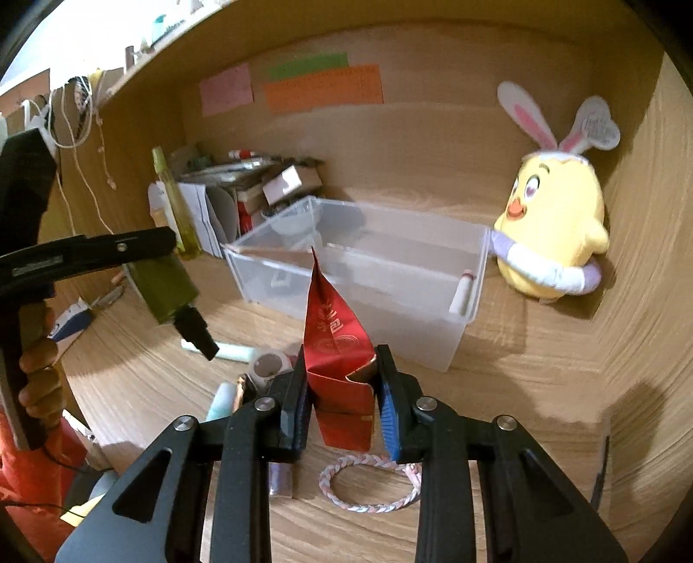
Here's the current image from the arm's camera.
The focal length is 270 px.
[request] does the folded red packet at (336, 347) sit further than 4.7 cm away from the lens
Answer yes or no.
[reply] yes
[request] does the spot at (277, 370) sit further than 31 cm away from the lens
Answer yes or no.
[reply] no
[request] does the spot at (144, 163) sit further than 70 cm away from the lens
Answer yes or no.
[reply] no
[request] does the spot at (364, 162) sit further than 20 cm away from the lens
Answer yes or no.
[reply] yes
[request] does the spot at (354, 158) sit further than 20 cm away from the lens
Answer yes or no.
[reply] yes
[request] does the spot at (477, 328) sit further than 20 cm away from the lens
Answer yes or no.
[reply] yes
